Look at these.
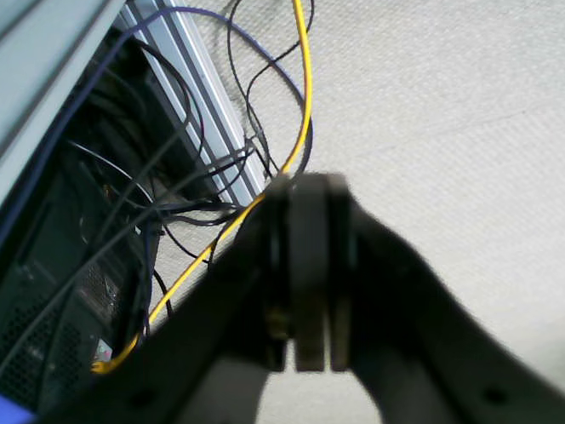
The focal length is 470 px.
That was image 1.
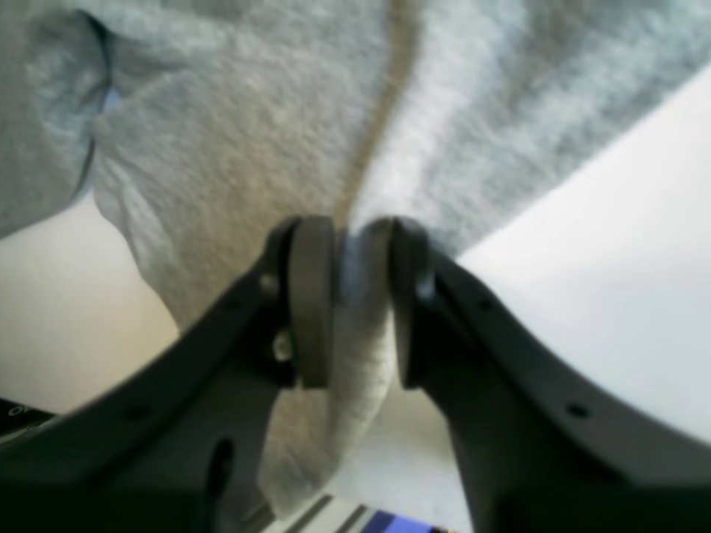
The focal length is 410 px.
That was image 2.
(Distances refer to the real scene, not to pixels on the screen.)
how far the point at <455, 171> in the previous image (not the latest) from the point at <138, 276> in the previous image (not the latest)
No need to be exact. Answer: 51 cm
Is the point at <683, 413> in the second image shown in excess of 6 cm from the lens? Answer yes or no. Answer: Yes
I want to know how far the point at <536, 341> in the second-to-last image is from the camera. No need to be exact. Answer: 104 cm
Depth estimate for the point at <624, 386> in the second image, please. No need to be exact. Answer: 8 cm
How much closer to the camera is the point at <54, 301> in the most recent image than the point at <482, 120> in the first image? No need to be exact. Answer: 46 cm
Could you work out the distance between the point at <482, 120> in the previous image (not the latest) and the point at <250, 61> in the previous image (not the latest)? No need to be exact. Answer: 35 cm
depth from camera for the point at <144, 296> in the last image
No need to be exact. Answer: 18 cm
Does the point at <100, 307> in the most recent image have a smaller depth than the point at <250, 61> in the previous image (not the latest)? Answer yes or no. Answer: Yes
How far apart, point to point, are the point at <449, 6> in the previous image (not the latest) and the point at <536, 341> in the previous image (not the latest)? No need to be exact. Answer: 82 cm
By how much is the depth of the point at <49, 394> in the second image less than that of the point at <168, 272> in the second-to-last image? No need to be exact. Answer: 54 cm
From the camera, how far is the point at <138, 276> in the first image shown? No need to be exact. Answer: 64 cm
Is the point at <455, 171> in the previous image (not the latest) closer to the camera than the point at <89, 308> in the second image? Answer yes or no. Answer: No
